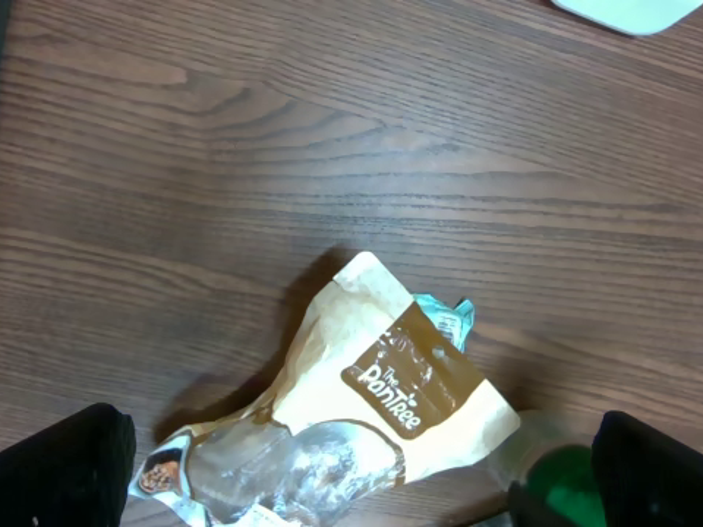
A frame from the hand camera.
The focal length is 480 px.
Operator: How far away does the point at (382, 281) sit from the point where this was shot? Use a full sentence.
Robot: The z-distance from the camera to the point at (382, 281) is 285mm.
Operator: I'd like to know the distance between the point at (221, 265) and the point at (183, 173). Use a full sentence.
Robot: Measured in 3D, the distance from the point at (221, 265) to the point at (183, 173) is 65mm.
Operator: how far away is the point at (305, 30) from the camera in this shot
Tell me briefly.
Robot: The point at (305, 30) sits 310mm from the camera.
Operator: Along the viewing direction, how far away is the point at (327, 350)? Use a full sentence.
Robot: In camera coordinates, the point at (327, 350) has a depth of 272mm.
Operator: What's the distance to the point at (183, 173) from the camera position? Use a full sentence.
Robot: Looking through the camera, the point at (183, 173) is about 312mm away.
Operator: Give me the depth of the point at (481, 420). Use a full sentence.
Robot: From where the picture was taken, the point at (481, 420) is about 299mm away.
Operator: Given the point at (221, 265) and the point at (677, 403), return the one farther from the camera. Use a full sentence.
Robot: Checking the point at (221, 265) against the point at (677, 403), the farther from the camera turns out to be the point at (677, 403).
